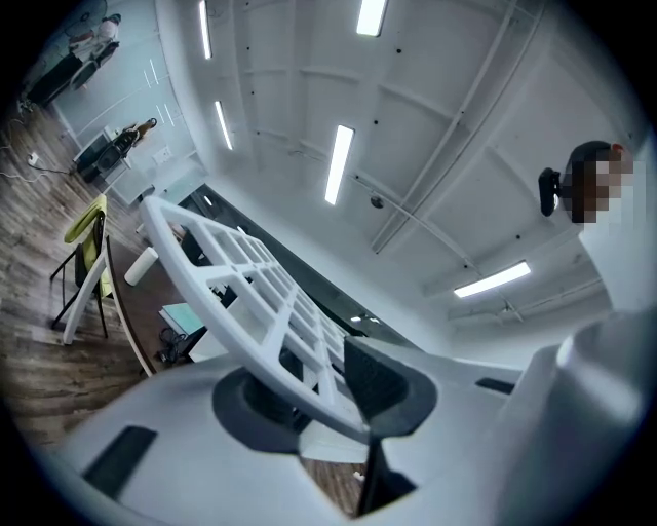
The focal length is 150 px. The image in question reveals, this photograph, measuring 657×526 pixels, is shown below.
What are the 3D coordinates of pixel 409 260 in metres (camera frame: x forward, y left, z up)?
(3.060, -1.726, 0.042)

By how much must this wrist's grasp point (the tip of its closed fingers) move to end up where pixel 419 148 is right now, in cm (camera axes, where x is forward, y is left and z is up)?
(153.3, -124.0, 160.6)

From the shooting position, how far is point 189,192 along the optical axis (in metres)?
3.287

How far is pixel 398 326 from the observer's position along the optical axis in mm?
2920

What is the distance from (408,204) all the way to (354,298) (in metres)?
1.985

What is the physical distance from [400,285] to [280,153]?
13.554ft

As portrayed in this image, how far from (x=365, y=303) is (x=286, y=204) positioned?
2.920 meters

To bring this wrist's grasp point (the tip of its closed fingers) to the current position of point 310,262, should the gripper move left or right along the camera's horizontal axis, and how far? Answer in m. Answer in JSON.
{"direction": "left", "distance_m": 0.362}

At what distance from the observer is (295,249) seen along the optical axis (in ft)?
10.693

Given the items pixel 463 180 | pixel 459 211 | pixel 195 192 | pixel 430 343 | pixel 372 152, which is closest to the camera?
pixel 463 180

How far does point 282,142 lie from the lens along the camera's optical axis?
9.424 feet

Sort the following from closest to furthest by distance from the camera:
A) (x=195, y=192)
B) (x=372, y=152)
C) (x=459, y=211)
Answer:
(x=459, y=211)
(x=372, y=152)
(x=195, y=192)

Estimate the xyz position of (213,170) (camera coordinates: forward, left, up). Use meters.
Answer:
(3.607, 3.433, 2.775)

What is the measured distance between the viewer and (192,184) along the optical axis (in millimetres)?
3330

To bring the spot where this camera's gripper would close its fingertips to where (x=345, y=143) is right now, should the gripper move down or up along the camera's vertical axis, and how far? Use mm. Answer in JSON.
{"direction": "up", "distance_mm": 1412}

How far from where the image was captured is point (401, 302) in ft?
10.157

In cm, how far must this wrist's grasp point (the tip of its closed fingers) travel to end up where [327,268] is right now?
307.6

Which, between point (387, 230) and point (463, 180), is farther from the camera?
point (387, 230)

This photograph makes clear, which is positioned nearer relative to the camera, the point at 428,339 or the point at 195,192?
the point at 428,339

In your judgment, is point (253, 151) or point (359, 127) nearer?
point (359, 127)

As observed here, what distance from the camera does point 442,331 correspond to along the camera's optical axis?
296.2 centimetres

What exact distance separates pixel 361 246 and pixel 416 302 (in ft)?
5.828

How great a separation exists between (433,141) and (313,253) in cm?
281.5

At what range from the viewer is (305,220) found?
11.500 feet

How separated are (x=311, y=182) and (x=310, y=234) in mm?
1254

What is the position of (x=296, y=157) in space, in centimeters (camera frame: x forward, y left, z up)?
(304.0, 70.1, 234.2)

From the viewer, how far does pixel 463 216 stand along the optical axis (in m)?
1.776
